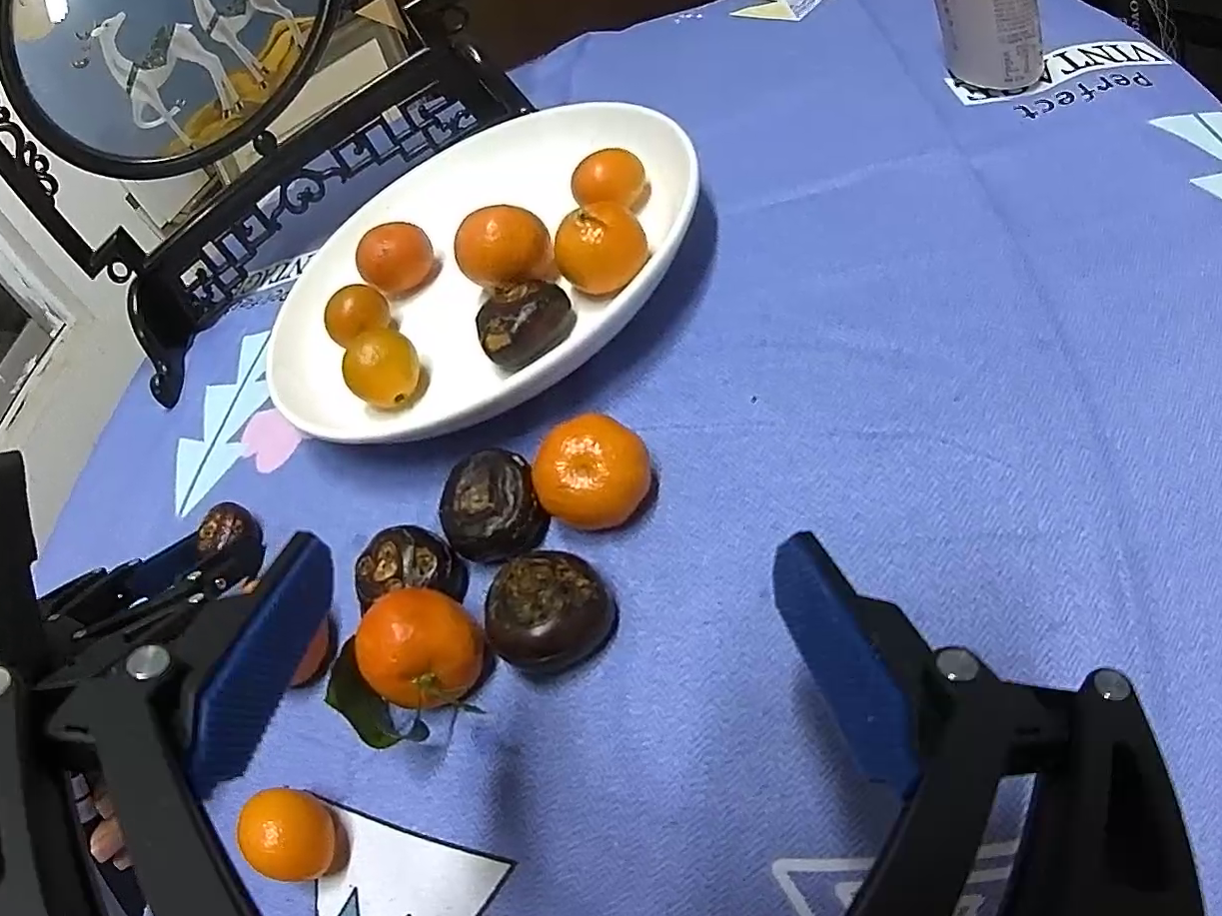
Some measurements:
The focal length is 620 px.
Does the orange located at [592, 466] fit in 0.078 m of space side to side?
yep
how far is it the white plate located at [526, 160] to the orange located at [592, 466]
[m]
0.254 m
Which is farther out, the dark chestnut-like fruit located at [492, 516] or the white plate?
the white plate
